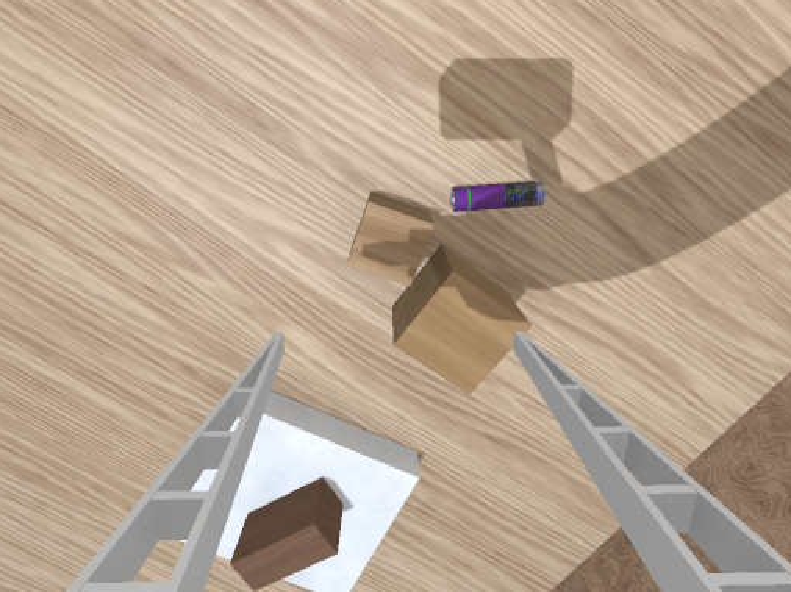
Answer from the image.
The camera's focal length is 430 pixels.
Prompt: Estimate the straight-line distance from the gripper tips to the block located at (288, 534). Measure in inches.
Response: About 7.6 in straight-line.

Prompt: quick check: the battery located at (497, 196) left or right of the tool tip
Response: right

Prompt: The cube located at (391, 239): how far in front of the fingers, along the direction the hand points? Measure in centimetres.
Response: 9.9 cm.

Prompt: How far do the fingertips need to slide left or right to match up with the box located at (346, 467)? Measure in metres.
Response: 0.023 m to the left, approximately.

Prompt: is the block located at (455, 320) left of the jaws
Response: no

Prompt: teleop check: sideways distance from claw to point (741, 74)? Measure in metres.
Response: Probably 0.193 m to the right.

